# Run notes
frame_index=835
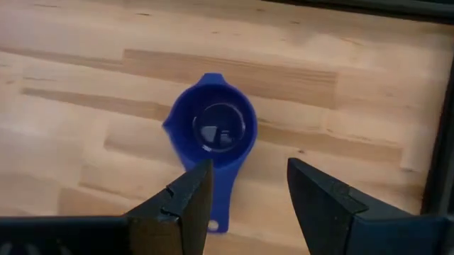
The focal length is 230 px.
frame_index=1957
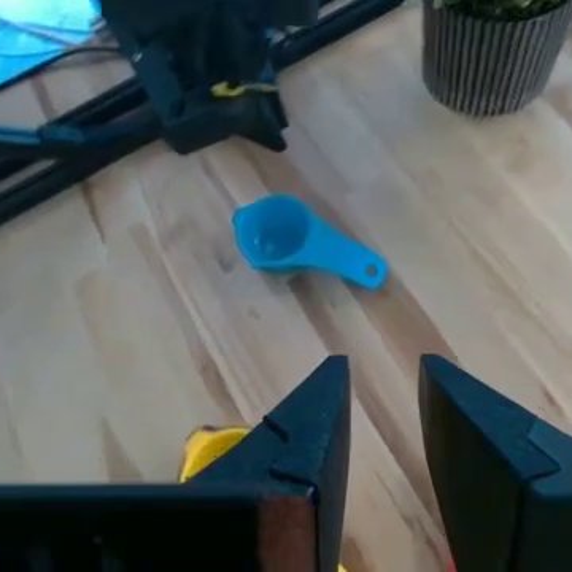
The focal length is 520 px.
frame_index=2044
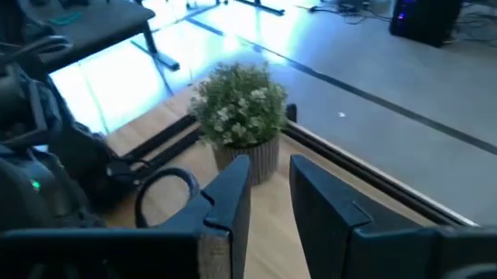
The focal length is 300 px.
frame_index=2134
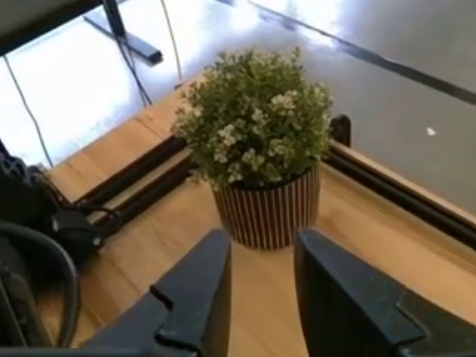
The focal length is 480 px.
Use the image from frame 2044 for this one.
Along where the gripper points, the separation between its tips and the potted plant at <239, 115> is 34.1 centimetres.
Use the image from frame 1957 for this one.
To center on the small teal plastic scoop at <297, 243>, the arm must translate left.
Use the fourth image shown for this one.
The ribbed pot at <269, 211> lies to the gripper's right.
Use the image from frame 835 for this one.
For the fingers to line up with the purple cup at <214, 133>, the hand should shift 2.8 centimetres left.
